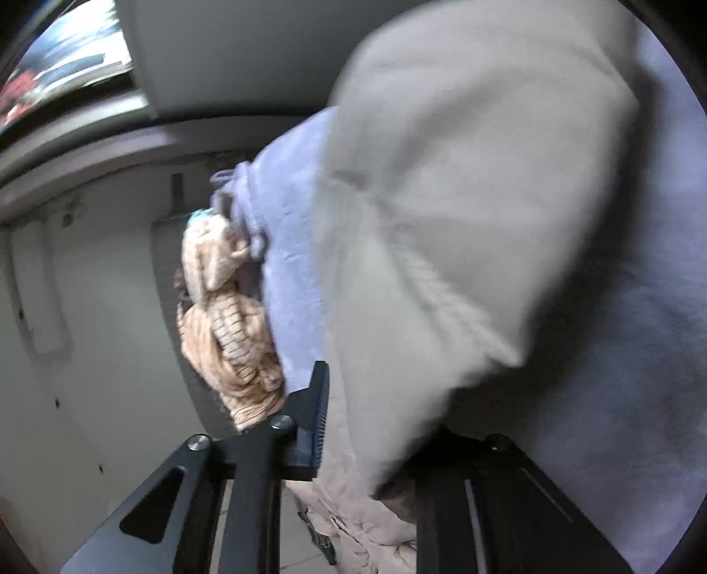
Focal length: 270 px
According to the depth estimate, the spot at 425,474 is 63 millimeters from the camera.
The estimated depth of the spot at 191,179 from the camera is 1224 millimeters.
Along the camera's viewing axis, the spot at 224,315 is 459 millimeters out.
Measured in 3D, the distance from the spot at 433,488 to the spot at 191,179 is 1641 millimeters.
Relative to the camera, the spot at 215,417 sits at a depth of 1649 millimeters.
